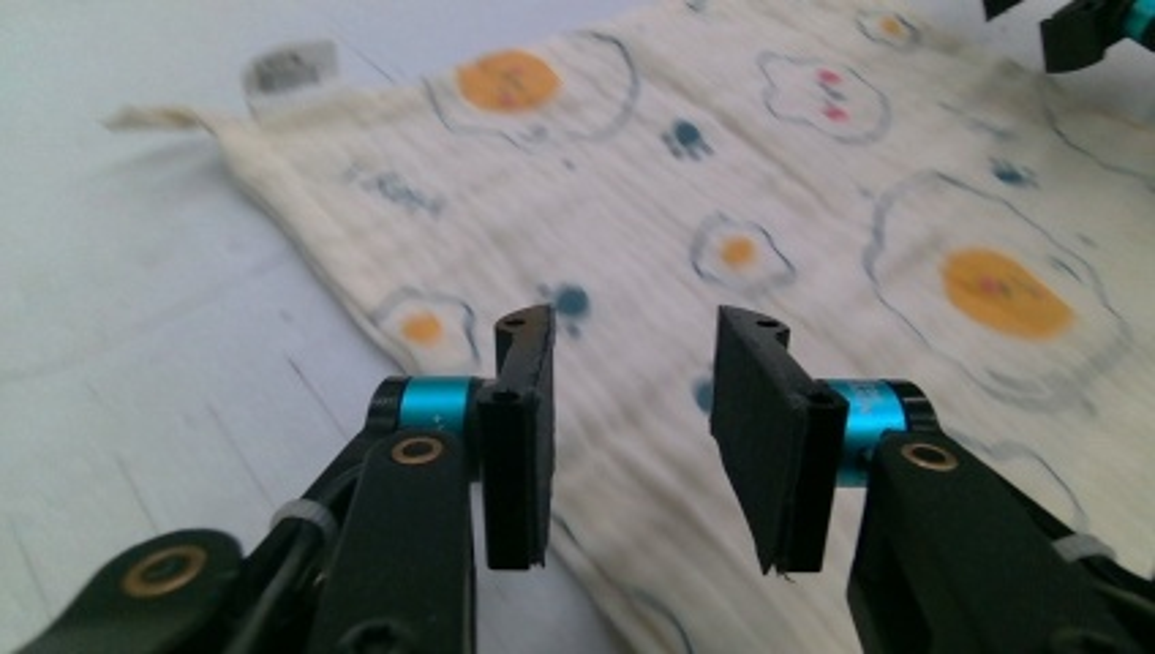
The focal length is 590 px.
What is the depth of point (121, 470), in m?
0.124
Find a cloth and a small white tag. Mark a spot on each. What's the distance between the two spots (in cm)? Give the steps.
Cloth: pixel (772, 156), depth ≈ 20.6 cm
Small white tag: pixel (290, 74), depth ≈ 20.5 cm
Gap across the image ≈ 17.1 cm
Depth gap = 20.6 - 20.5 = 0.1 cm
Straight-line distance = sqrt(gap across the image^2 + depth gap^2) = sqrt(17.1^2 + 0.1^2) = 17.1 cm
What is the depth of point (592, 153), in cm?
19.7
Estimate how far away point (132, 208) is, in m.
0.164
